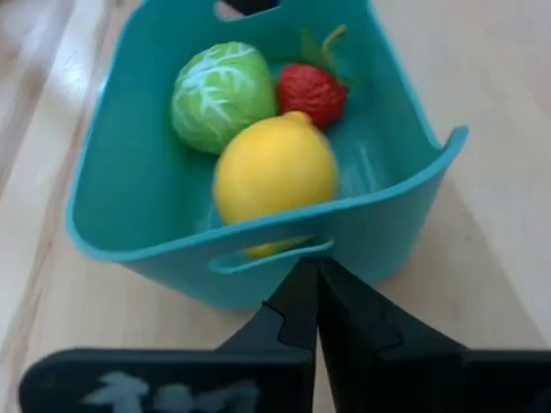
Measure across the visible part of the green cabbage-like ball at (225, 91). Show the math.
Real size ≈ 5.0 cm
Endpoints: (173, 128), (266, 64)
Size in pixels = √((266 − 173)² + (128 − 64)²) = 113 px
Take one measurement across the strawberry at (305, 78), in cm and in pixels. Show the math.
Real size ≈ 2.5 cm
Endpoints: (280, 80), (336, 77)
Size in pixels = √((336 − 280)² + (80 − 77)²) = 56 px
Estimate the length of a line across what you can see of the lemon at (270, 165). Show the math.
Real size ≈ 4.1 cm
Endpoints: (214, 179), (330, 151)
Size in pixels = √((330 − 214)² + (179 − 151)²) = 119 px
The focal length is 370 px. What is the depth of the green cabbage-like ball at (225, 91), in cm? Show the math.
Depth = focal length × real size ÷ size in pixels = 370 × 5.0 ÷ 113 = 16.4 cm
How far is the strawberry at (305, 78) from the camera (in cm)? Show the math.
Depth = focal length × real size ÷ size in pixels = 370 × 2.5 ÷ 56 = 16.5 cm
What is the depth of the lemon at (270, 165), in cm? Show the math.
Depth = focal length × real size ÷ size in pixels = 370 × 4.1 ÷ 119 = 12.7 cm
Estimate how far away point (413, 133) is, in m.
0.115
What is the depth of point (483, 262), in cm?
12.9
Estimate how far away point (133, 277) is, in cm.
16.5
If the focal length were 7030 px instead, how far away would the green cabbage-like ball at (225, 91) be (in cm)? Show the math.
Depth = focal length × real size ÷ size in pixels = 7030 × 5.0 ÷ 113 = 311.1 cm
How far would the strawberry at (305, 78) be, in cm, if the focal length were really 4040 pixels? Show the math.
Depth = focal length × real size ÷ size in pixels = 4040 × 2.5 ÷ 56 = 180.4 cm
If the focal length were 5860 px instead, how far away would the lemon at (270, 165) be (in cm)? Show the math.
Depth = focal length × real size ÷ size in pixels = 5860 × 4.1 ÷ 119 = 201.9 cm
